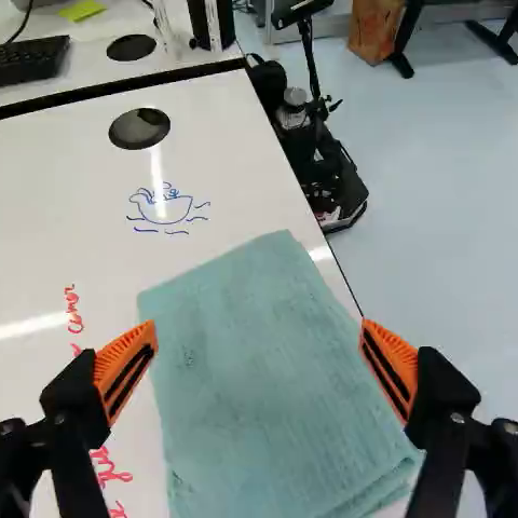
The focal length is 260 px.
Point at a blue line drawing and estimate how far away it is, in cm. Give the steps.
Position in the image: (169, 207)
Opposite edges: (131, 204), (203, 211)
Size in pixels = sqrt((203 - 131)^2 + (211 - 204)^2) = 72 px
True size ≈ 9.2 cm
Distance = focal length * true size / size in pixels = 260 * 9.2 / 72 = 33.2 cm
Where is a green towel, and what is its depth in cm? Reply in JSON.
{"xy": [280, 425], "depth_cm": 20.8}
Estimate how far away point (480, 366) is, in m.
0.943
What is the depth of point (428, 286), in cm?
107.6
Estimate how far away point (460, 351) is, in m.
0.967
